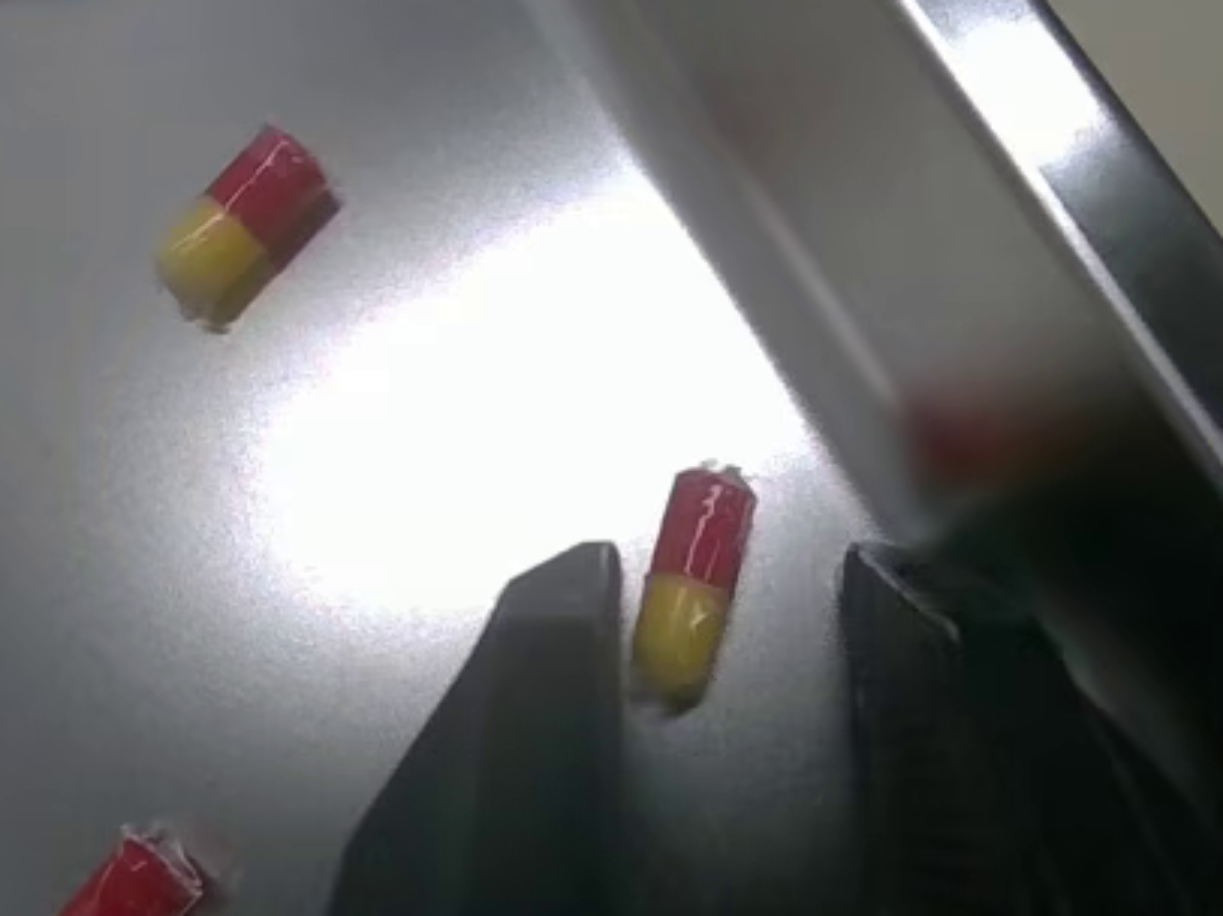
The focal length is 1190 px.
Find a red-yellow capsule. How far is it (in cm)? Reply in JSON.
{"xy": [706, 519], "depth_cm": 10.4}
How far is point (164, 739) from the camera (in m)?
0.10
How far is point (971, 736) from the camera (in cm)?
7.6
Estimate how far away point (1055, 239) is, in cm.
8.8
